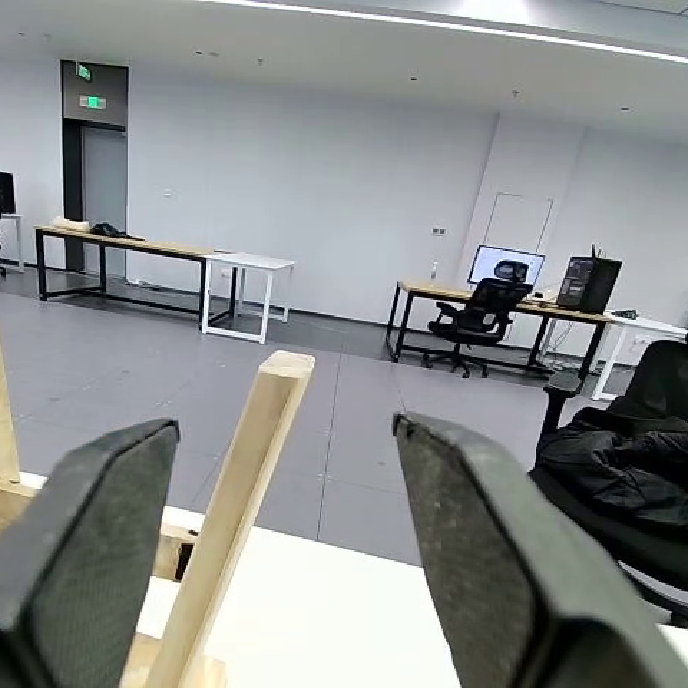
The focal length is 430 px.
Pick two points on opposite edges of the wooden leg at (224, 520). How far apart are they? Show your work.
Actual span ~ 1.7 cm
Edge pixels: (207, 514), (250, 530)
Span in pixels = sqrt((250 - 207)**2 + (530 - 514)**2) = 46 px
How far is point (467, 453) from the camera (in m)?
0.072
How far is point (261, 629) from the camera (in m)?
0.320
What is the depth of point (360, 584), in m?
0.371
